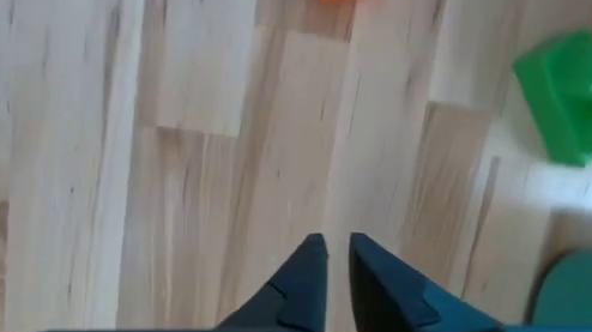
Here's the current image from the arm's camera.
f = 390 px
[request] does the tool need to go right to center on the green block at (575, 73)
A: No B: Yes
[reply] B: Yes
[request] How far must I push the gripper forward so the fingertips line up with the green block at (575, 73)?
A: 9.3 centimetres B: 4.4 centimetres C: 6.4 centimetres D: 13.5 centimetres
[reply] A: 9.3 centimetres
[request] In the tool frame, what's the up-or-down component of the offset to the green block at (575, 73) from the tool axis?
A: down by 4.1 centimetres B: up by 4.1 centimetres
[reply] B: up by 4.1 centimetres
